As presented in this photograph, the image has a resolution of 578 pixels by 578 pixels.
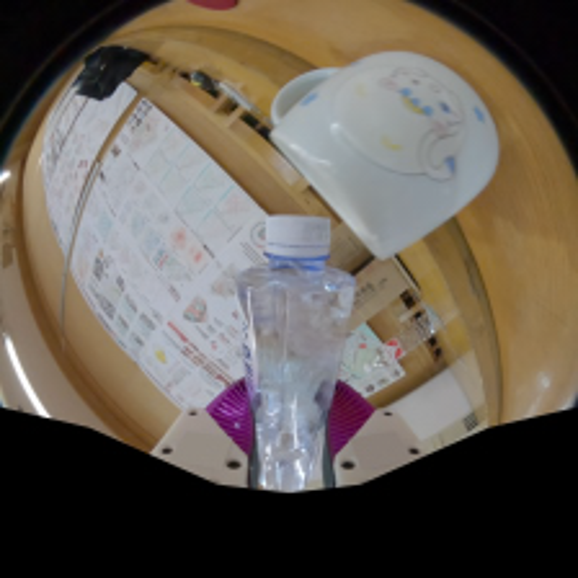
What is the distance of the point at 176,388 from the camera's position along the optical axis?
3.516ft

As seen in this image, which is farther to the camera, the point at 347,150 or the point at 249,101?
the point at 249,101

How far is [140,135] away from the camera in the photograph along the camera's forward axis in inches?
23.41

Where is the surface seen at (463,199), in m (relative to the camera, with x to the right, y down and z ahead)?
(0.074, -0.037, 0.068)

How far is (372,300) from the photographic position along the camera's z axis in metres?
0.51

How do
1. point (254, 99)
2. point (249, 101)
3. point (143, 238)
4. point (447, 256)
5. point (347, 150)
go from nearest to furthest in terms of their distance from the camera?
1. point (347, 150)
2. point (447, 256)
3. point (254, 99)
4. point (249, 101)
5. point (143, 238)

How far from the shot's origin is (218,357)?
3.009 feet

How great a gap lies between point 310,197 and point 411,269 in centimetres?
40.8

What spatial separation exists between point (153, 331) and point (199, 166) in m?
0.78

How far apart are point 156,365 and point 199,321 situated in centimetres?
50.5

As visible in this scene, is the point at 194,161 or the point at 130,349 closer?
the point at 194,161

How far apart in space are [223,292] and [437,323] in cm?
68.2

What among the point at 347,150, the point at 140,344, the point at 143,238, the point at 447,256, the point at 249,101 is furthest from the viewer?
the point at 140,344

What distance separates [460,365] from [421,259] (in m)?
0.36

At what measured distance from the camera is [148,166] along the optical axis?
646 millimetres

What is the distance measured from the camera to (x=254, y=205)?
0.66 m

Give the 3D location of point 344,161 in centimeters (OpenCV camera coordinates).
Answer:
(1.8, -4.1, 6.3)

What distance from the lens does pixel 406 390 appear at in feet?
2.83

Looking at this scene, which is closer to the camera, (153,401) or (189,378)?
(189,378)

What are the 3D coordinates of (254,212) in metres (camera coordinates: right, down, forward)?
(-0.109, -0.235, 0.671)

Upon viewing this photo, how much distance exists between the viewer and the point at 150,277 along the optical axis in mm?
822

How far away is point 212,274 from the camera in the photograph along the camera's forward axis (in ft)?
2.53

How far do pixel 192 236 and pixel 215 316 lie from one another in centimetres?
31.5
